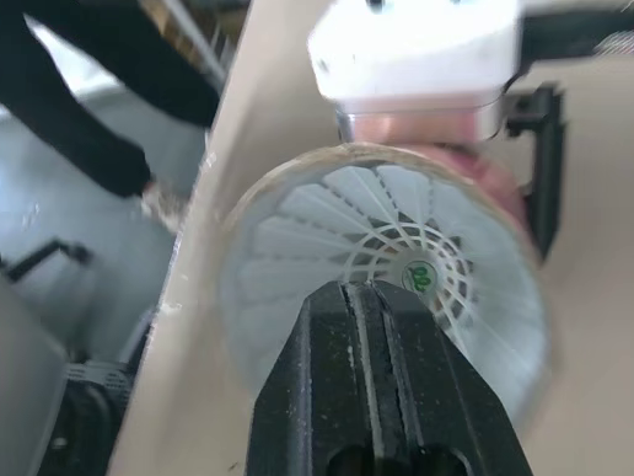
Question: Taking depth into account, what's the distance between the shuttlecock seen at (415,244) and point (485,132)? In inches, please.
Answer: Point (485,132) lies at a distance from the shuttlecock seen at (415,244) of about 1.6 in.

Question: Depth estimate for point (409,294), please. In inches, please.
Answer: Seen from the camera, point (409,294) lies at a depth of 3.2 in.

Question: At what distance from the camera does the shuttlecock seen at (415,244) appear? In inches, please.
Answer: From where the picture was taken, the shuttlecock seen at (415,244) is about 5.7 in away.

